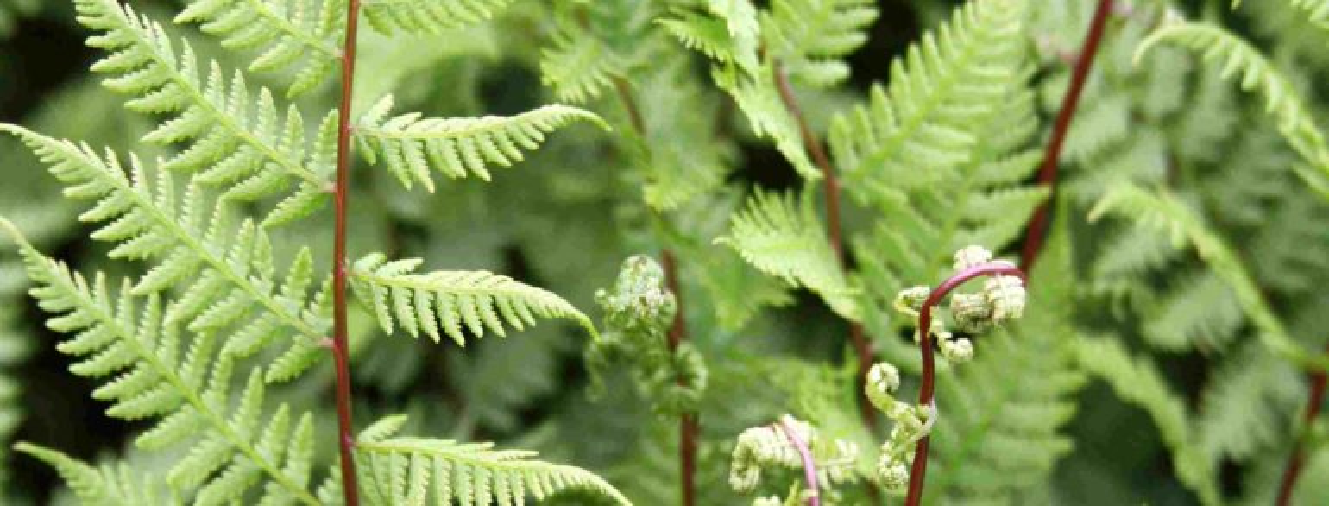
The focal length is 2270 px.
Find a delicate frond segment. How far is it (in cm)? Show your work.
Position in the image: (456, 140)
Edges: (363, 149), (606, 126)
Size in the image = √((606 - 363)² + (149 - 126)²) = 244 px
True size ≈ 8.0 cm
Depth = focal length × true size / size in the image = 2270 × 8.0 / 244 = 74.4 cm
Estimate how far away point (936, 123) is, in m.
0.867
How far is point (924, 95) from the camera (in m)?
0.861
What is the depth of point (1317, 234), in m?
1.081
